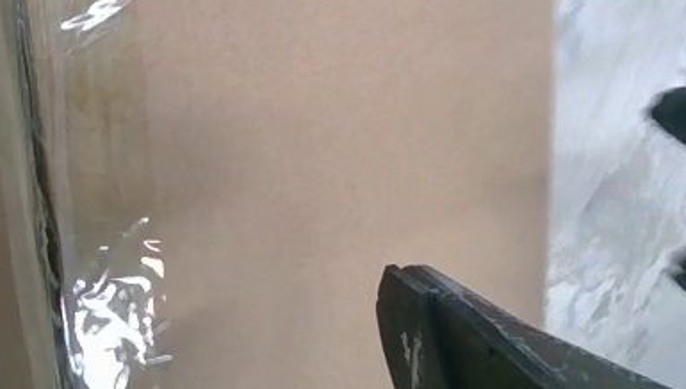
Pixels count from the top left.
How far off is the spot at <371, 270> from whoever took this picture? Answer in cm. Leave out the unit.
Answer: 21
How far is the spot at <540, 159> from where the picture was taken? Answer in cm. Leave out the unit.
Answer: 27
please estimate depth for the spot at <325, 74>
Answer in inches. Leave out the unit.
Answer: 7
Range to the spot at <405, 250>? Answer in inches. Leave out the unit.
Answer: 9
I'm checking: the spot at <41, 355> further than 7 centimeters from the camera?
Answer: yes
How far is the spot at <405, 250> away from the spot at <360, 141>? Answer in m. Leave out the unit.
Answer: 0.04
